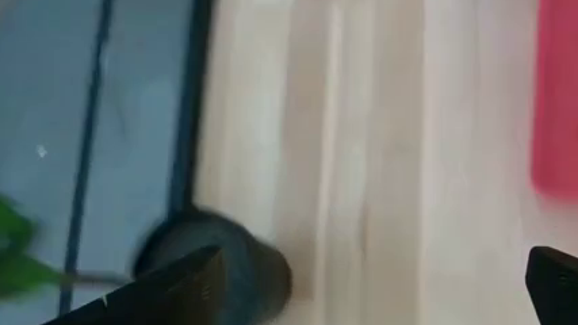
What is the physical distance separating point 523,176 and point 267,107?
0.825ft

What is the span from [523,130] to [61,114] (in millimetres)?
2034

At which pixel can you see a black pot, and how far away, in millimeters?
(252,279), 310 millimeters

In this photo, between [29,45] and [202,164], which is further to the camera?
[29,45]

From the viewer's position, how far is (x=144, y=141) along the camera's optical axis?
173.3 cm

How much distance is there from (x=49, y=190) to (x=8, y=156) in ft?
1.138

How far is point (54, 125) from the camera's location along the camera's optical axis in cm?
199.6

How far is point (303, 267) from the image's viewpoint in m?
0.395

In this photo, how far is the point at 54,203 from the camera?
6.130 feet

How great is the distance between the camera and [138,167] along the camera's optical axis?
1.713 m

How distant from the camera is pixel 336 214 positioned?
394mm

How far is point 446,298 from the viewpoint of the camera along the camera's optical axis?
0.334 m

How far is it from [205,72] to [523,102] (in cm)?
33.1

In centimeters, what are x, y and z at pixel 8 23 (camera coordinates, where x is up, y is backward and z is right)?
(69.2, -235.1, -140.1)

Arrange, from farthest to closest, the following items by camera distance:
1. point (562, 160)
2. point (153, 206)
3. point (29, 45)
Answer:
point (29, 45) → point (153, 206) → point (562, 160)

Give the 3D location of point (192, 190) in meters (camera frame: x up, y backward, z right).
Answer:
(-0.030, -0.472, -0.101)

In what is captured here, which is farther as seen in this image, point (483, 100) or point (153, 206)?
point (153, 206)

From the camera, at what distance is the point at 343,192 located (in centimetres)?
39.7
